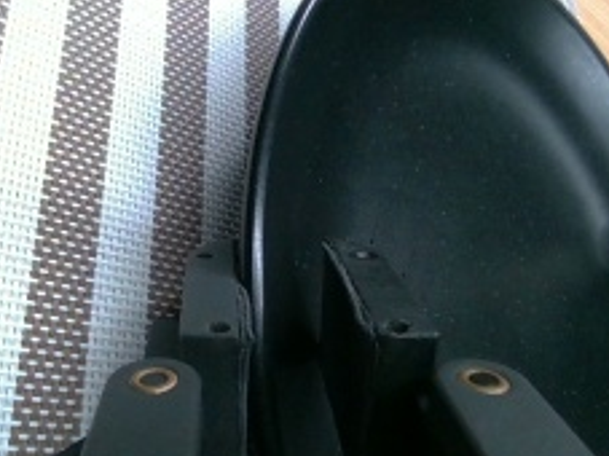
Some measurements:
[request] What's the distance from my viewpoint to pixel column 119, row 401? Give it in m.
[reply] 0.062 meters.
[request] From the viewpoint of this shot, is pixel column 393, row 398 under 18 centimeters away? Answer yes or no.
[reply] Yes.
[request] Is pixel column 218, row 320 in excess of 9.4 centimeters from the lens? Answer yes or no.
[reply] No.
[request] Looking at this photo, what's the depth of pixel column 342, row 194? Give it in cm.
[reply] 13.7 centimeters.
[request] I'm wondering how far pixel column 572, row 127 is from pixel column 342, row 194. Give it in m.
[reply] 0.122 meters.
